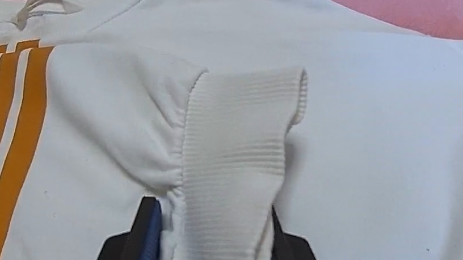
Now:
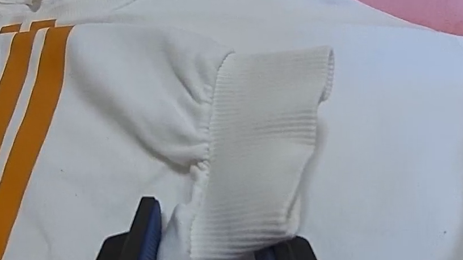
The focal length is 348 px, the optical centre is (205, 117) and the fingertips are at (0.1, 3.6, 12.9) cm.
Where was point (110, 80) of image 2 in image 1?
[90, 103]
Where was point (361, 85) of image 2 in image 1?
[343, 96]
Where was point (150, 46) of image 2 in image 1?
[122, 68]
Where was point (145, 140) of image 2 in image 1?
[122, 164]
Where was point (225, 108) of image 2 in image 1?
[196, 132]
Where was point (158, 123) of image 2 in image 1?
[131, 148]
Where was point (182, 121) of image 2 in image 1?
[154, 146]
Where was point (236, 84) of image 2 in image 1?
[207, 107]
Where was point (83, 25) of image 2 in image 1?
[61, 46]
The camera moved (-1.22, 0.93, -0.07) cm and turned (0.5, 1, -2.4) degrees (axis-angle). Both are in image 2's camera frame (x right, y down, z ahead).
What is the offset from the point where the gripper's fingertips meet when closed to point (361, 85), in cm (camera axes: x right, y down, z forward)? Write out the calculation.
Match in image 1: (343, 96)
Lens distortion: too large to triangulate
Depth ≈ 14.3 cm
Right of the camera ≈ 6.9 cm
Down from the camera ≈ -1.4 cm
Offset = (right, down, depth) − fingertips = (6.9, -1.4, 14.3) − (0.1, 3.6, 12.9) = (6.8, -5.0, 1.4) cm
If I closed now, would that point be between the fingertips? no
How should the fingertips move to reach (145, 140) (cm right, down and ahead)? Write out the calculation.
Match in image 1: (122, 164)
Lens distortion: small
Without the rotation = (122, 164) rotated by (-0.5, -1, 2.4) degrees = (113, 164)
Shift in x = 113 − 145 = -32 px
Pixels from centre = 113 − 205 = -92 px
Depth = (focal length × move right − pixels from centre × move ahead) / shift = (348 × (-1.22) − (-92) × (-0.07)) / (-32) = (-424.56 − 6.44) / (-32) = -431 / (-32) = 13.5 cm
Right of the camera = (x − centre x) × depth / focal length = (145 − 205) × 13.5 / 348 = -2.3 cm
Down from the camera = (y − centre y) × depth / focal length = (140 − 117) × 13.5 / 348 = 0.9 cm
Offset = (right, down, depth) − fingertips = (-2.3, 0.9, 13.5) − (0.1, 3.6, 12.9) = (-2.4, -2.7, 0.6) cm
If I closed now, would that point be between the fingertips? no
